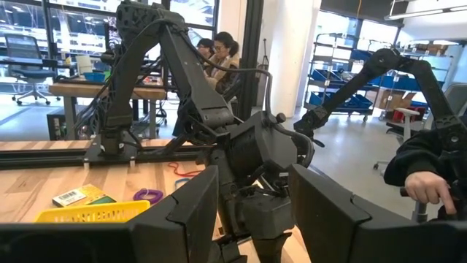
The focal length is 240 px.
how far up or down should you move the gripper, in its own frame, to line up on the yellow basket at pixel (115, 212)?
The up/down offset of the yellow basket at pixel (115, 212) from the tool axis, in the gripper frame, is 0.192 metres down.

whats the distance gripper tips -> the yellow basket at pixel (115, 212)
The gap from the gripper tips to the yellow basket is around 0.353 metres.

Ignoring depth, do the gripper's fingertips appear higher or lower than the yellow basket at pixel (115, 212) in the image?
In the image, the gripper's fingertips appear higher than the yellow basket at pixel (115, 212).

